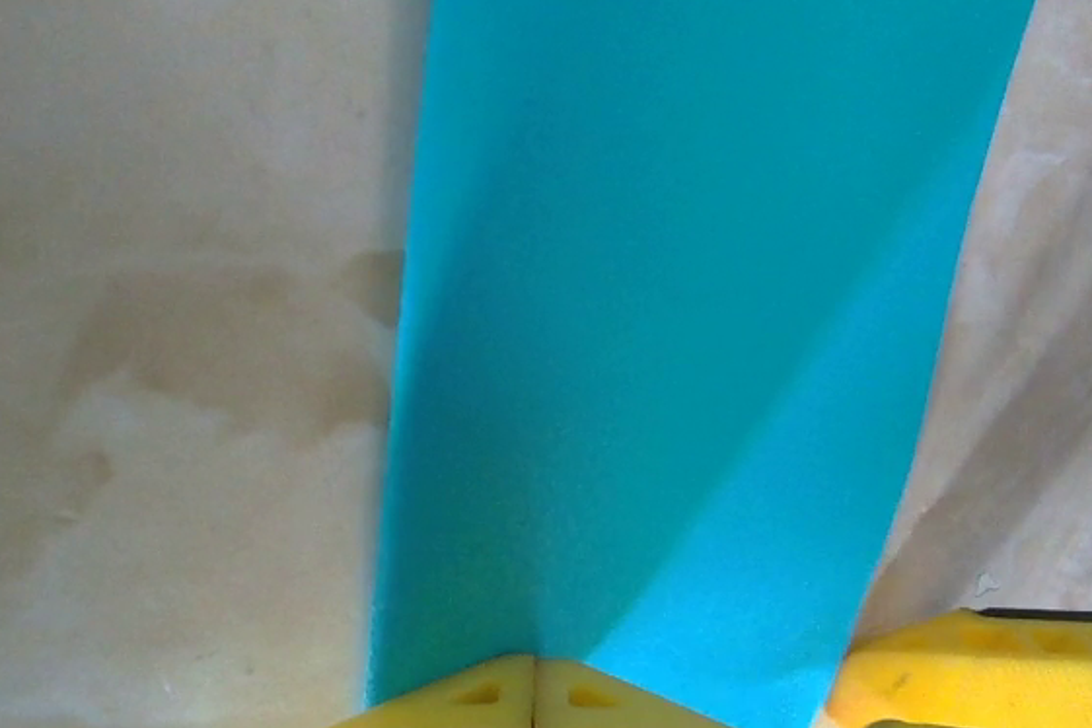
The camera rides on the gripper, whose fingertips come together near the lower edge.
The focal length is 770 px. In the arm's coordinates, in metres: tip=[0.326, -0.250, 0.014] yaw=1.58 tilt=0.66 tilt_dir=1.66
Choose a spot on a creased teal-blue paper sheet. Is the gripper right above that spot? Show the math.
Creased teal-blue paper sheet: at (701, 156)
Going straight down, the gripper lands at: (526, 690)
Offset right in the image ≈ 0.022 m
Offset up in the image ≈ 0.062 m
Image right, in the arm's axes = (cos(yaw), sin(yaw)) = (cos(1.58), sin(1.58)) = (-0.009, 1.000)
Image up, in the arm's axes = (-sin(yaw), cos(yaw)) = (-1.000, -0.009)
Move = offset right * image right + offset up * image up = 0.022 * (-0.009, 1.000) + 0.062 * (-1.000, -0.009) = (-0.062, 0.021) m
Goal = tip + move = (0.326, -0.250) + (-0.062, 0.021) = (0.264, -0.229) m
Distance to move = sqrt((-0.062)^2 + 0.021^2) = 0.065 m
Lined up (within 0.02 m)? 0.065 >= 0.02, so no
